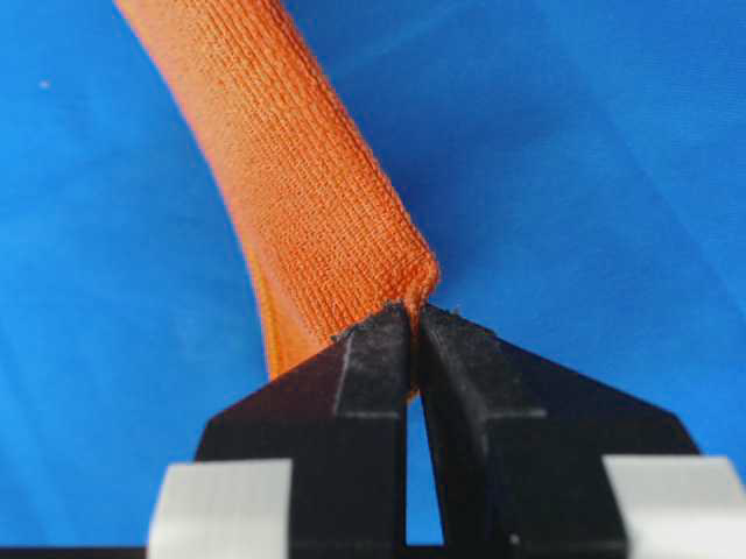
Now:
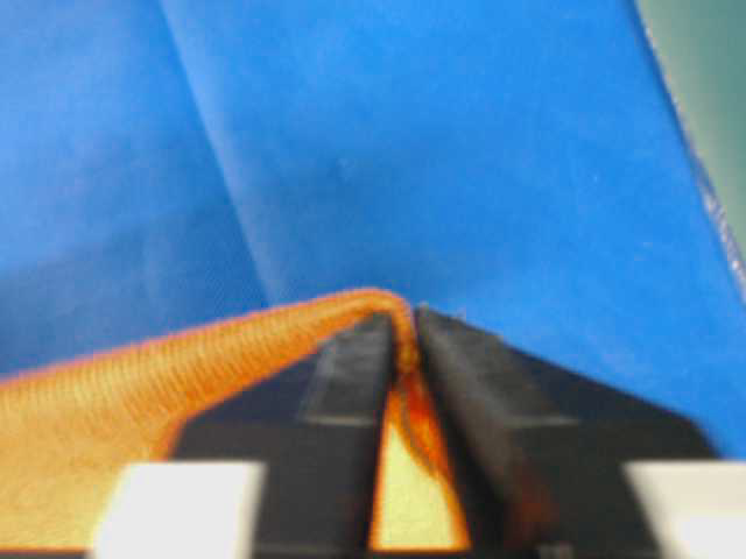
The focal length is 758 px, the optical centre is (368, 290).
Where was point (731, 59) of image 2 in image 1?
out of view
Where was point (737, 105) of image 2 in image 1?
out of view
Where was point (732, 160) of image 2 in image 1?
out of view
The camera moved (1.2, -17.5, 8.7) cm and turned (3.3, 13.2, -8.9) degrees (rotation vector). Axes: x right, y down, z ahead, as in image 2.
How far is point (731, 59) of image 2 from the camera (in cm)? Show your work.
Same point in image 1: out of view, so can't triangulate
Estimated depth ≈ 29.4 cm
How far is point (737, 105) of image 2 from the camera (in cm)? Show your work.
Same point in image 1: out of view, so can't triangulate
Estimated depth ≈ 29.1 cm
